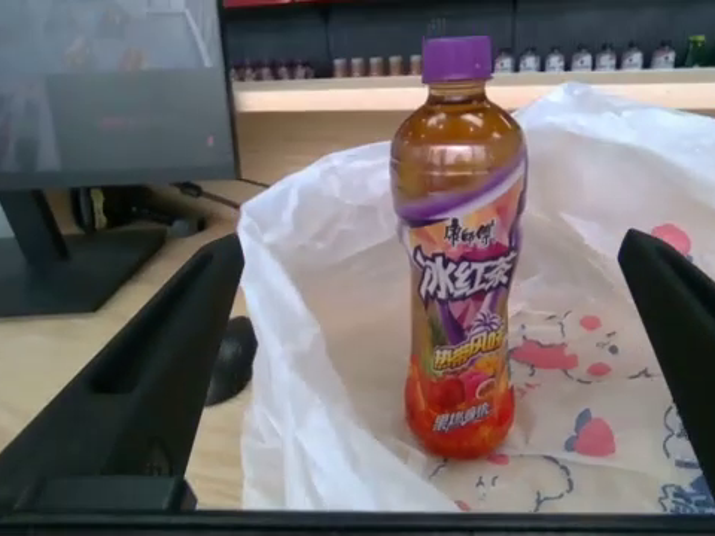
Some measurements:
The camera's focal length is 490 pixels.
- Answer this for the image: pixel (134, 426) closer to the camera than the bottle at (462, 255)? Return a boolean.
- true
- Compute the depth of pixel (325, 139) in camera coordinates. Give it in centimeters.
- 56.4 cm
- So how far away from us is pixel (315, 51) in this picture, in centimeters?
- 183.2 cm
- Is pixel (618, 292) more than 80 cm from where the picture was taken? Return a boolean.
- false
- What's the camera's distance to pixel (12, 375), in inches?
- 16.1 in
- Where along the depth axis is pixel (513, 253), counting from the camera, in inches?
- 8.7 in
